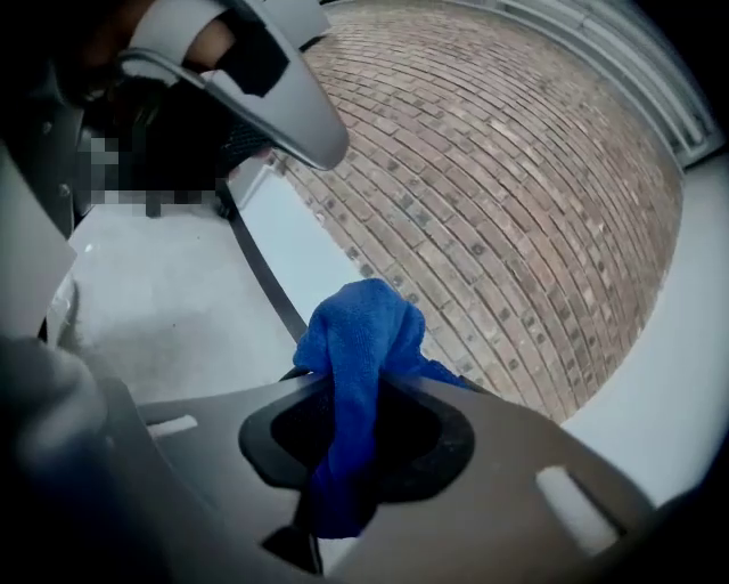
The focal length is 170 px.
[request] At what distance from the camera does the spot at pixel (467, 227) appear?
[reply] Approx. 44.4 cm.
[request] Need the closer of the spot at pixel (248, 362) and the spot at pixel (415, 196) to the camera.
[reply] The spot at pixel (248, 362).
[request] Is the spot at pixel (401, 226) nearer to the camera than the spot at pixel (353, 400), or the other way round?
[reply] The spot at pixel (353, 400).
